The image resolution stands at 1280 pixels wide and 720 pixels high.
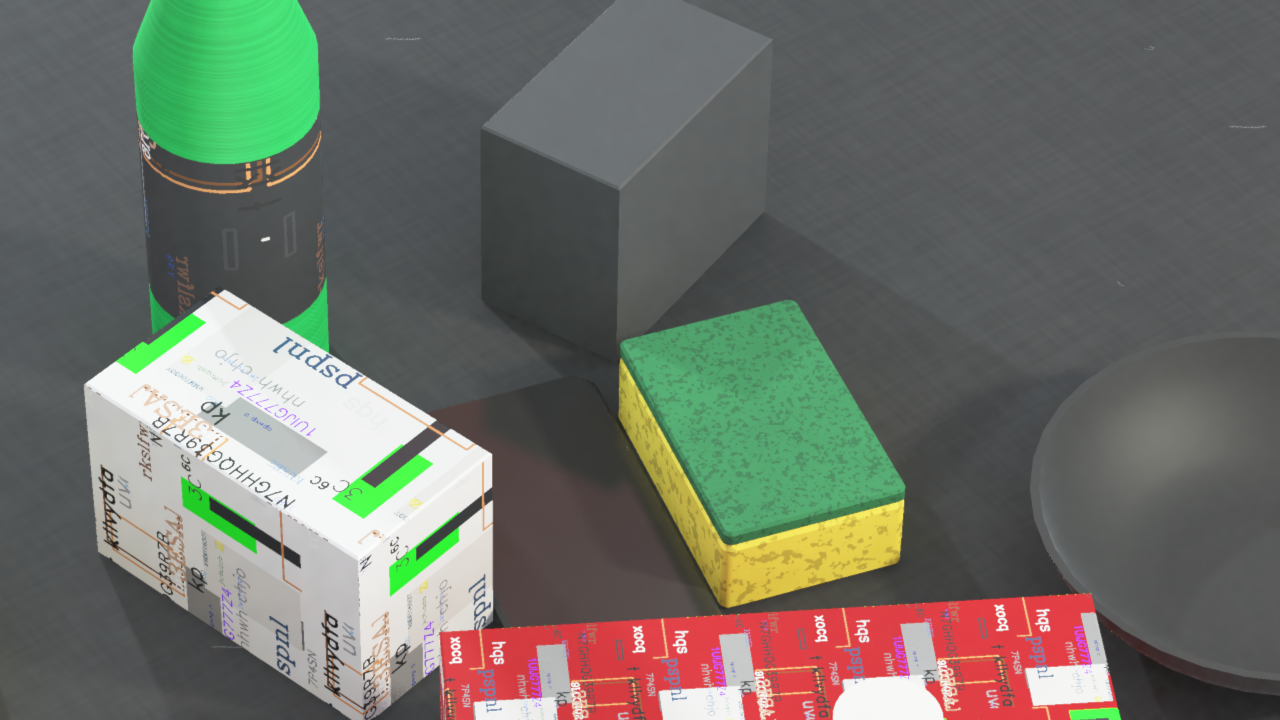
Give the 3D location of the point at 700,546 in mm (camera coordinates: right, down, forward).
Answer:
(20, 61, 1552)

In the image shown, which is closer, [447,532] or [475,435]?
[447,532]

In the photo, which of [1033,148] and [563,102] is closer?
[563,102]

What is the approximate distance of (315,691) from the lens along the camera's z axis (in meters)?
1.515

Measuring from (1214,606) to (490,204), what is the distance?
284 millimetres

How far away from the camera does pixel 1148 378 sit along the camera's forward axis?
5.201 feet

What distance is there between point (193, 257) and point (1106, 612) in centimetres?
32.3

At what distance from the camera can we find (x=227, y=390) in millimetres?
1507

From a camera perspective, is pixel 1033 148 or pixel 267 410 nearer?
pixel 267 410

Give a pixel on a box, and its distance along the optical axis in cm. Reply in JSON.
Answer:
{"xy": [291, 502], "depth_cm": 147.1}

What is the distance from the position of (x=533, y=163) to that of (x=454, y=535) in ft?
0.522

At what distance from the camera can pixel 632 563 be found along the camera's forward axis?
1.551 meters

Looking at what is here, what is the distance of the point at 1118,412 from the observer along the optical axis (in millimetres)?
1580

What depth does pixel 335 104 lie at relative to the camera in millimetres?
1731

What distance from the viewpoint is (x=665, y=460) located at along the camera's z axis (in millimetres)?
1568

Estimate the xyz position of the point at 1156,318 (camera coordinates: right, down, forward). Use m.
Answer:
(0.181, -0.015, 1.654)

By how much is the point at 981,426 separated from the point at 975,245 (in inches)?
3.64

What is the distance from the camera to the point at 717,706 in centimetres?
142.7
